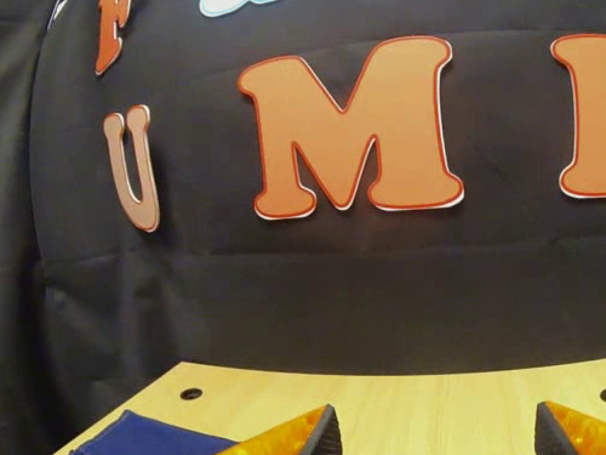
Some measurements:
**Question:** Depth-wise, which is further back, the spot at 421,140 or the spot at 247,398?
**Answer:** The spot at 247,398.

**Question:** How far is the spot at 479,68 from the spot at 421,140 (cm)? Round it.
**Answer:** 15 cm.

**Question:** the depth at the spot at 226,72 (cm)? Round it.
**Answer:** 62 cm.

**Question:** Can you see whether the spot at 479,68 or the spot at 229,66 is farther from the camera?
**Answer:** The spot at 229,66.

